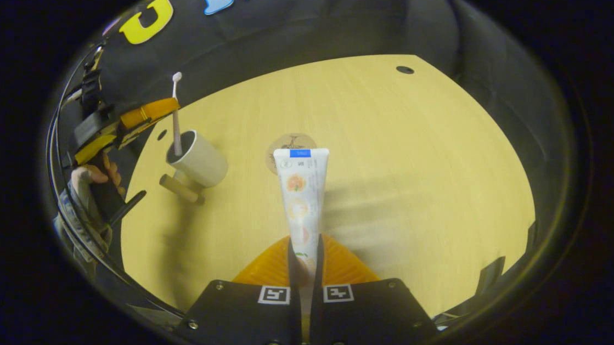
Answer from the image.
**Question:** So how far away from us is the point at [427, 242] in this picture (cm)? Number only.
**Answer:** 18.6

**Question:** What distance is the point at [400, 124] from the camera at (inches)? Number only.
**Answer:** 11.5

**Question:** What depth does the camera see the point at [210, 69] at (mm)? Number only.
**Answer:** 477

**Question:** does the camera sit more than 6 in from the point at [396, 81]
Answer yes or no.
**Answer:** yes

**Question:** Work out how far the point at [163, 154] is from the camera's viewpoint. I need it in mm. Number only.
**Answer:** 430

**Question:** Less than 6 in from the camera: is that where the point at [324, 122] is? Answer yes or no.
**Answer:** no

